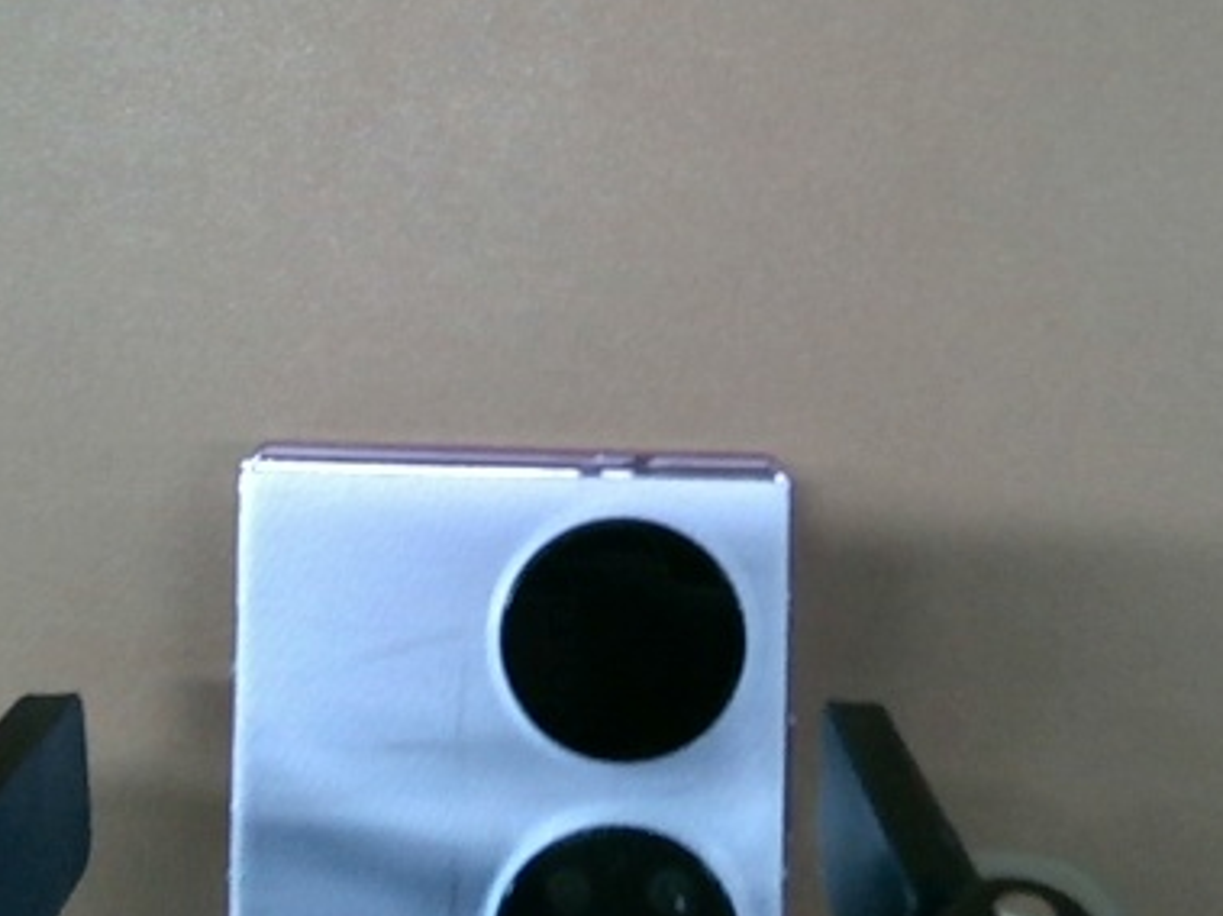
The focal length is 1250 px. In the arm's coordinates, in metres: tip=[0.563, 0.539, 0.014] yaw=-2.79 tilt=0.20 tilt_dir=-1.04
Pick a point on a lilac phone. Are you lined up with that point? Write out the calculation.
Lilac phone: pixel (511, 746)
Going straight down, the gripper lands at: (465, 733)
Error right in the picture ≈ 0.007 m
Error up in the picture ≈ 0.001 m
Picture right, in the arm's axes = (cos(yaw), sin(yaw)) = (cos(-2.79), sin(-2.79)) = (-0.939, -0.344)
Picture up, in the arm's axes = (-sin(yaw), cos(yaw)) = (0.344, -0.939)
Move = error right * picture right + error up * picture up = 0.007 * (-0.939, -0.344) + 0.001 * (0.344, -0.939) = (-0.006, -0.003) m
New position = tip + move = (0.563, 0.539) + (-0.006, -0.003) = (0.557, 0.536) m
Distance to move = sqrt((-0.006)^2 + (-0.003)^2) = 0.007 m
Lined up (within 0.02 m)? 0.007 < 0.02, so yes
